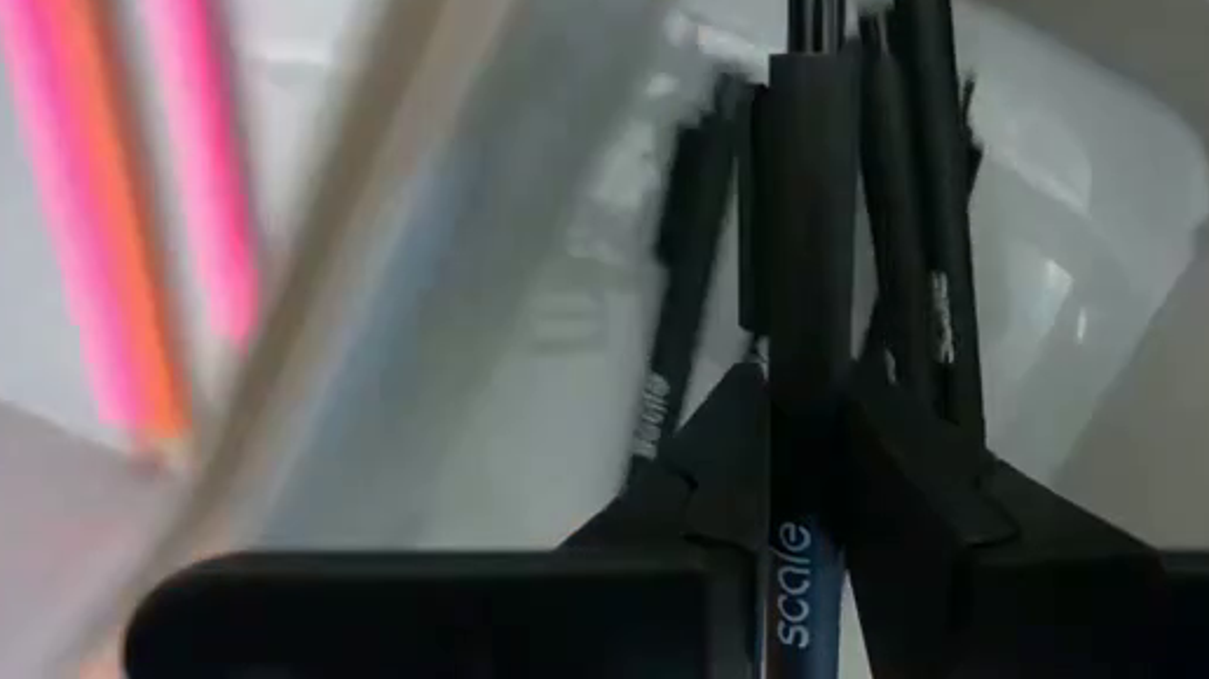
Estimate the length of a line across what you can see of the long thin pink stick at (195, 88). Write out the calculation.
Real size ≈ 1.4 cm
Endpoints: (165, 93), (232, 83)
Size in the image = √((232 - 165)² + (93 - 83)²) = 68 px
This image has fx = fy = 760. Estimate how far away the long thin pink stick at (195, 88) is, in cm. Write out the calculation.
Distance = focal length × real size / size in the image = 760 × 1.4 / 68 = 15.6 cm
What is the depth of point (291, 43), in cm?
15.6
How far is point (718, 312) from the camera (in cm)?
16.3
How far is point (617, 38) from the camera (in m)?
0.15
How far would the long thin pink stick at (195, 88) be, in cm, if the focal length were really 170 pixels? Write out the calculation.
Distance = focal length × real size / size in the image = 170 × 1.4 / 68 = 3.5 cm
